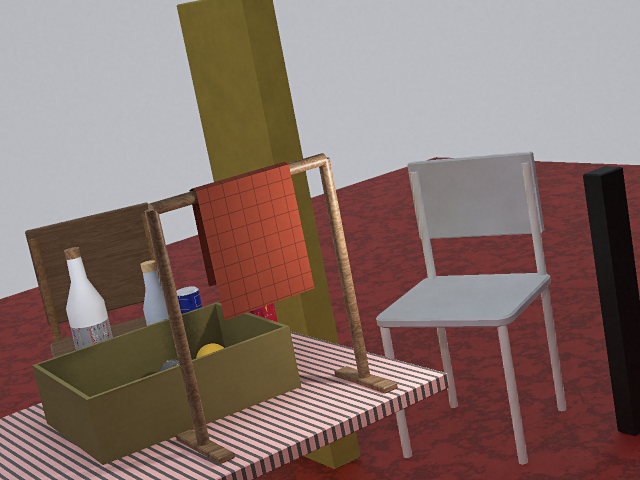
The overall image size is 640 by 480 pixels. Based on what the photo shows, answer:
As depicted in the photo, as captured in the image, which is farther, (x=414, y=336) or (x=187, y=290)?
(x=414, y=336)

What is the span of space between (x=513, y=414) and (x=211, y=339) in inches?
51.63

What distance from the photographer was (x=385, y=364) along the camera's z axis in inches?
86.82

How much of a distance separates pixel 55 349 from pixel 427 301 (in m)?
1.245

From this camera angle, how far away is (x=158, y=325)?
2328 mm

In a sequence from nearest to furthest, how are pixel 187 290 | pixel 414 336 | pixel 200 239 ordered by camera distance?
pixel 200 239
pixel 187 290
pixel 414 336

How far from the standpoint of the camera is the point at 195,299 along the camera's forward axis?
8.112 feet

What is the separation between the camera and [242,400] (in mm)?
2110

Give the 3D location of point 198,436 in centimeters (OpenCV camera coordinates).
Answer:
(-20.3, 32.9, 195.1)

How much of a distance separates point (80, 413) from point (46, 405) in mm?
215

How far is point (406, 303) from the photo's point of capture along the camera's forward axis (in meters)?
3.621

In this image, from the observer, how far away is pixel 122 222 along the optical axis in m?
3.945

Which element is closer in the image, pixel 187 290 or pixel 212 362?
pixel 212 362

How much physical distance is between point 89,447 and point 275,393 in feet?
1.146

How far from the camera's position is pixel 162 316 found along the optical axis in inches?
93.09

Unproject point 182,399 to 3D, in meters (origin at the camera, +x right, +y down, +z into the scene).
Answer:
(-0.242, 0.280, 2.047)

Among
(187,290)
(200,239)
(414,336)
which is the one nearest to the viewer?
(200,239)

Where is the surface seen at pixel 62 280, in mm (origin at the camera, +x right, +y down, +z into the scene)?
(-867, 136, 3924)

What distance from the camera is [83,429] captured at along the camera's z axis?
2025 mm

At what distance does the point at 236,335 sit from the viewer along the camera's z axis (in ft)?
7.683

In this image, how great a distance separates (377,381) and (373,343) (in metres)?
2.659

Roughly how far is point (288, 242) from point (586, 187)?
158.0 cm
